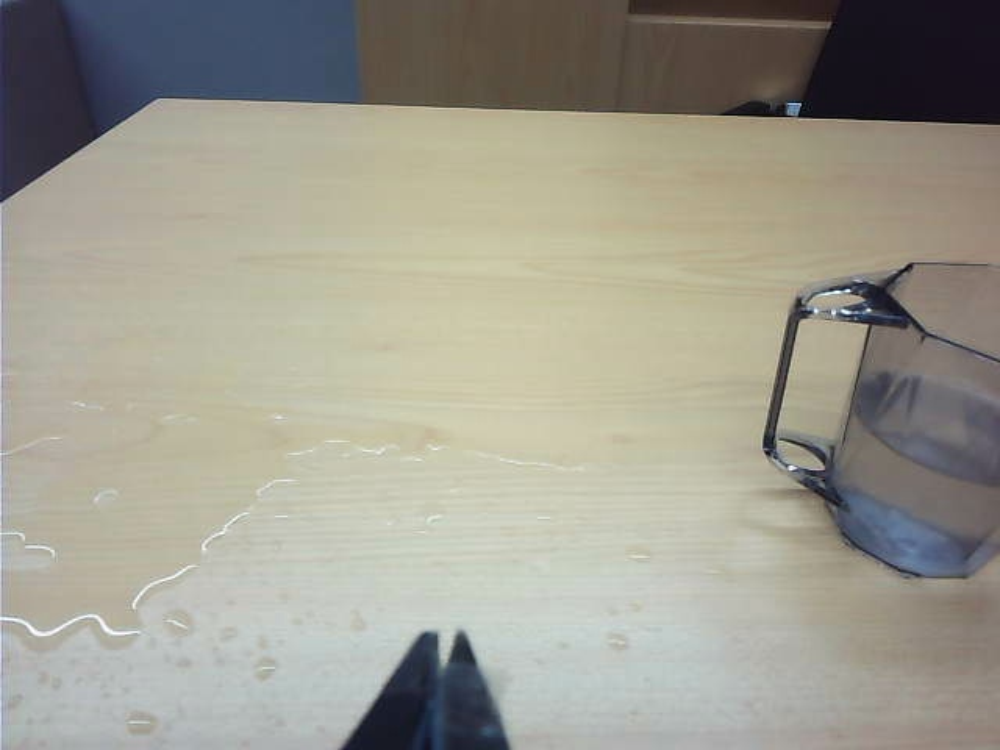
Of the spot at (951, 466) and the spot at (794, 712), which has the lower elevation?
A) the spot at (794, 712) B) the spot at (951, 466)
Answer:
A) the spot at (794, 712)
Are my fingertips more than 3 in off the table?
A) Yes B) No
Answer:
A) Yes
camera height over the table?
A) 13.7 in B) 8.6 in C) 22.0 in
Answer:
B) 8.6 in
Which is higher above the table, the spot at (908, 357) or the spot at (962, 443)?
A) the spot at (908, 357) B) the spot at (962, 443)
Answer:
A) the spot at (908, 357)
